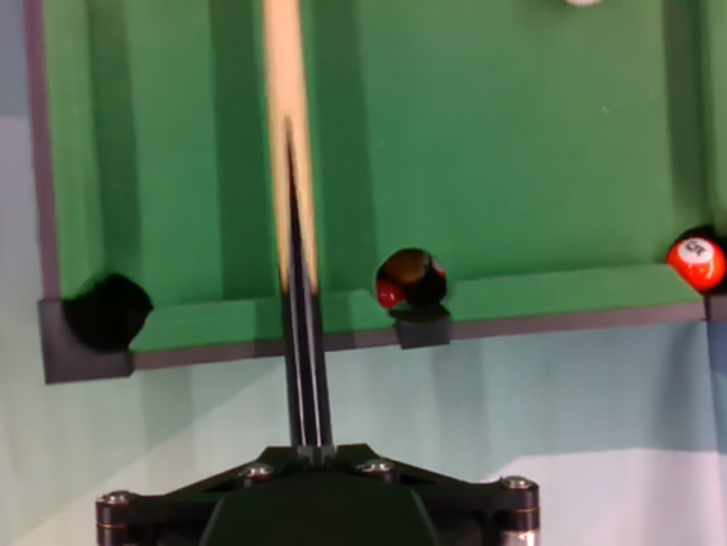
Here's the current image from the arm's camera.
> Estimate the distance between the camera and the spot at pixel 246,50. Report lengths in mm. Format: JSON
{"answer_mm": 331}
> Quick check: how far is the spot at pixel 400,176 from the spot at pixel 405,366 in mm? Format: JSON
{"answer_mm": 117}
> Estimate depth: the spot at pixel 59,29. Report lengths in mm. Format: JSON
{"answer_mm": 308}
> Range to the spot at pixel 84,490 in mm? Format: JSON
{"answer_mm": 380}
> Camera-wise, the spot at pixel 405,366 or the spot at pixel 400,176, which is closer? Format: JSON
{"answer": "spot at pixel 400,176"}
